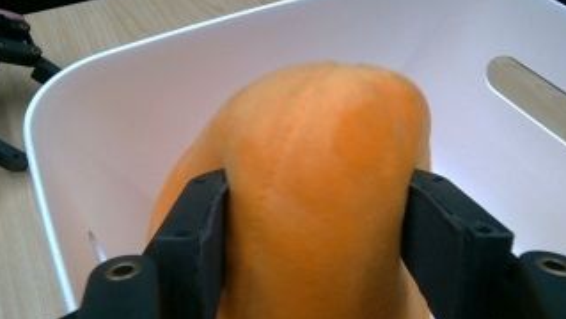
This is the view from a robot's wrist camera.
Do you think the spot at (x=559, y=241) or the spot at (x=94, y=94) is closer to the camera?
The spot at (x=94, y=94).
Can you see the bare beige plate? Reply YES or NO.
NO.
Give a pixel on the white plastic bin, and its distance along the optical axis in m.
(x=178, y=36), 0.166 m
